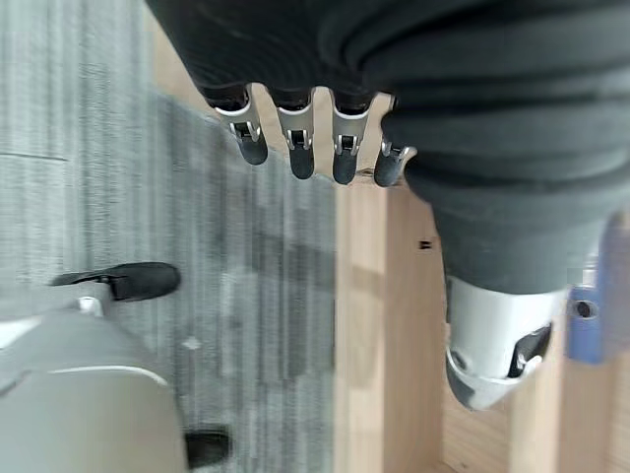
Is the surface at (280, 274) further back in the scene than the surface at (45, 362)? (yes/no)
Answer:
Yes
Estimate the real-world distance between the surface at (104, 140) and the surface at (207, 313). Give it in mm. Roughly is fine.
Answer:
The distance is about 345 millimetres.
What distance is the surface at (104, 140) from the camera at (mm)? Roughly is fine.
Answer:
Close to 511 millimetres.
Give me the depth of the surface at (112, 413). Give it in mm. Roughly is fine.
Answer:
Approximately 156 millimetres.
